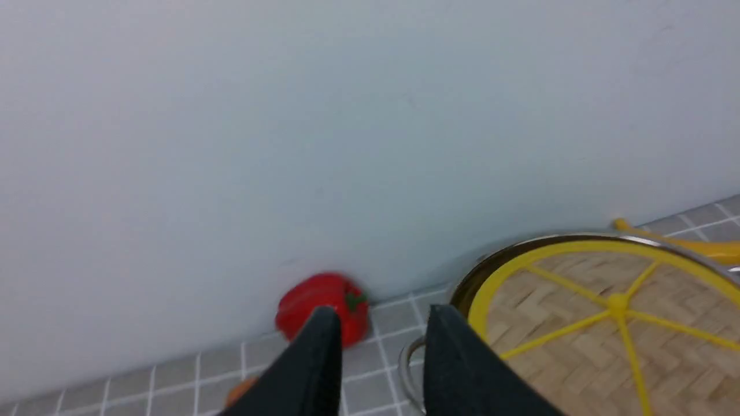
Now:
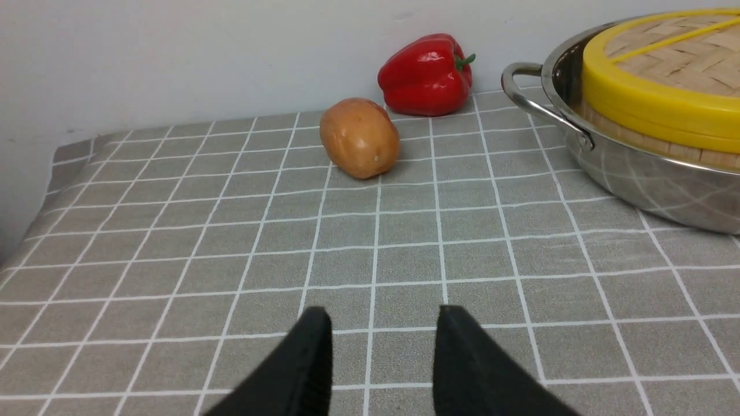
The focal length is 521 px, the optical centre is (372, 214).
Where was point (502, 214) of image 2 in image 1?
out of view
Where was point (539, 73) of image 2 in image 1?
hidden
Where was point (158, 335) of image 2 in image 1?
out of view
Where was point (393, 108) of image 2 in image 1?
hidden
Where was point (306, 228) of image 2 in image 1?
out of view
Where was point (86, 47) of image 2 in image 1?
out of view
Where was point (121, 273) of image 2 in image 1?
out of view
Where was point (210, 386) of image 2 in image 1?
out of view
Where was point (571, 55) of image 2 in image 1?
hidden
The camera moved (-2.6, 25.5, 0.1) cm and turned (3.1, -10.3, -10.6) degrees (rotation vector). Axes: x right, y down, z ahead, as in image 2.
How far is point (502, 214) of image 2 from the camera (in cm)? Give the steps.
Same point in image 1: out of view, so can't triangulate
Depth ~ 37.6 cm
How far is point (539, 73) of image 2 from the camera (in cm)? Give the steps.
Same point in image 1: hidden, so can't triangulate
Depth ~ 40.3 cm
